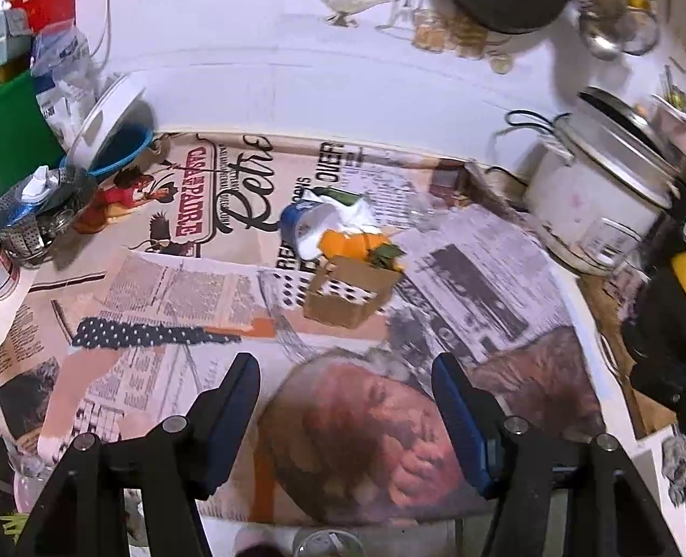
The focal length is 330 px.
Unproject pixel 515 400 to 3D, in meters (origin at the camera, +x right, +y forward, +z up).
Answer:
(0.188, 0.311, -0.134)

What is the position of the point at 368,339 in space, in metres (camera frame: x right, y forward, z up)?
(0.027, 0.342, -0.063)

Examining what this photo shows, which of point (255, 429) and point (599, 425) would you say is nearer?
point (255, 429)

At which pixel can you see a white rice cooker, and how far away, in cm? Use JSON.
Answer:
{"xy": [600, 186], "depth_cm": 36.5}

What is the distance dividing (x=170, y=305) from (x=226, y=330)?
74 millimetres

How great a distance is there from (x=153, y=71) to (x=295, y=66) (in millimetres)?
261

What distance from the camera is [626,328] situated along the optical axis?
370 mm

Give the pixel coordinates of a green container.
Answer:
(0, 154)

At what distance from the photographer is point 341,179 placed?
53.5cm

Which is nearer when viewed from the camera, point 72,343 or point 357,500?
point 357,500

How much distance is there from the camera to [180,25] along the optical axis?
37.9 centimetres

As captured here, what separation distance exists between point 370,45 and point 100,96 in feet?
1.394

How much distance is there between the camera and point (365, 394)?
0.300m

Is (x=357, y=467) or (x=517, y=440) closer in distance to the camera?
(x=517, y=440)

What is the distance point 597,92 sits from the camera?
1.088ft

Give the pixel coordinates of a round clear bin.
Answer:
(327, 556)

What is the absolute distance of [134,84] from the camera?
38.0 centimetres

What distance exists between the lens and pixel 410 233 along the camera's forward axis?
0.468 m

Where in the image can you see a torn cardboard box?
[348,295]

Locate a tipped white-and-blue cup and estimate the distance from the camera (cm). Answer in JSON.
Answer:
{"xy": [307, 229], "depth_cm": 39.1}

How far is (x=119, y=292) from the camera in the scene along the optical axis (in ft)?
1.072

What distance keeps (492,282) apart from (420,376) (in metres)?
0.190
